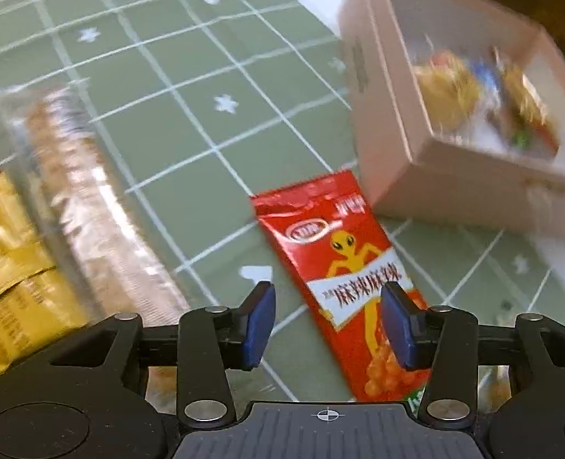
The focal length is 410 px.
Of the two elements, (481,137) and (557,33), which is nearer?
(481,137)

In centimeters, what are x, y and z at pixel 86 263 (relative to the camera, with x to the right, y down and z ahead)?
(-7.4, 1.4, 14.2)

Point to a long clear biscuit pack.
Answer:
[100, 202]

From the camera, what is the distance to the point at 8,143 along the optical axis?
0.183 meters

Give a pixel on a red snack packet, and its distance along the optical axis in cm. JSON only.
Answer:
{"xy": [352, 279], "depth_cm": 19.4}

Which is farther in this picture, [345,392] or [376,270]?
[376,270]

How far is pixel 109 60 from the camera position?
0.226 meters

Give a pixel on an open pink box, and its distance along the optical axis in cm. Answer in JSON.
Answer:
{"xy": [484, 190], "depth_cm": 20.8}

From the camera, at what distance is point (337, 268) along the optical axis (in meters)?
0.195

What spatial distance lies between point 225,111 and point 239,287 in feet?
0.347

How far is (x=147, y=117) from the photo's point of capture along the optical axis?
21.5 cm

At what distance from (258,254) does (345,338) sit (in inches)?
2.24

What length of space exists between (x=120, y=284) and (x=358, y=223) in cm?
12.1

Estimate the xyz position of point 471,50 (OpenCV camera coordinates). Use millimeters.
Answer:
(174, -164, 326)

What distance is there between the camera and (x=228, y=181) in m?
0.212

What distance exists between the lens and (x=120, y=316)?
0.098 meters

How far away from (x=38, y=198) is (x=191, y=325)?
10.8 centimetres

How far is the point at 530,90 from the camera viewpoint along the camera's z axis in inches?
11.47

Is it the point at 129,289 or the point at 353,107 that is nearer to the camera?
the point at 129,289

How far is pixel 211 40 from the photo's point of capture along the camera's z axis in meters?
0.257
